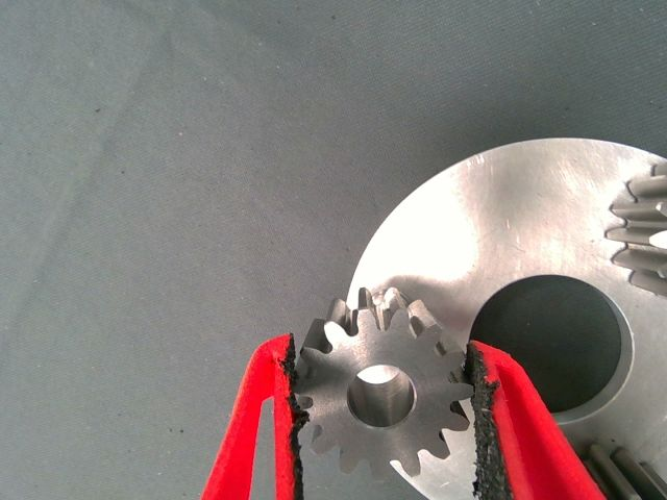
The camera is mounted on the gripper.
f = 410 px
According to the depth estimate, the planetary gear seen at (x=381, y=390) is 10.1 centimetres from the camera.
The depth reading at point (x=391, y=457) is 9.0 centimetres.
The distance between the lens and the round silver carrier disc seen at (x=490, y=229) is 13.0 centimetres.
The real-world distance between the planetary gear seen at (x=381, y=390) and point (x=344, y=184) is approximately 7.3 centimetres.
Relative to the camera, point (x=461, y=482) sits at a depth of 14.1 centimetres.
